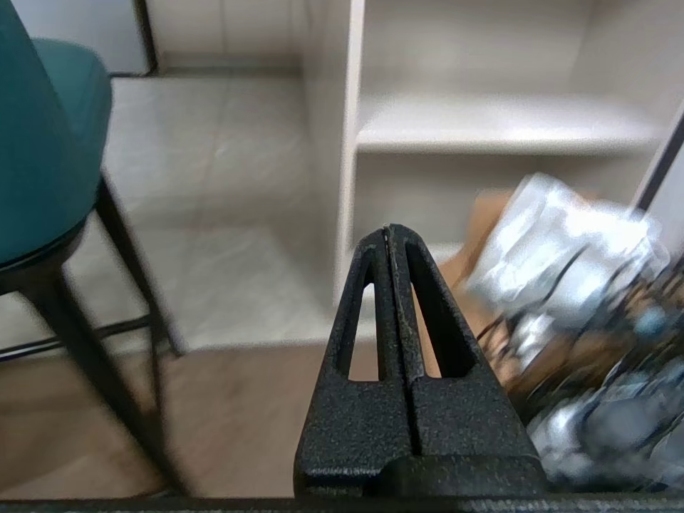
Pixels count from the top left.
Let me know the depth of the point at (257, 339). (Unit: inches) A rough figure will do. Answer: roughly 39 in
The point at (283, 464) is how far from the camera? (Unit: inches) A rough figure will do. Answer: roughly 31 in
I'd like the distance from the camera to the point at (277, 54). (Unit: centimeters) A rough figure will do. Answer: roughly 232 cm
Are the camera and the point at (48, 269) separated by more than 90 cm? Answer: no
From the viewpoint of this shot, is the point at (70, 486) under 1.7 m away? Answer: yes
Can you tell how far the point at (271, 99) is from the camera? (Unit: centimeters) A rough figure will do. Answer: roughly 204 cm
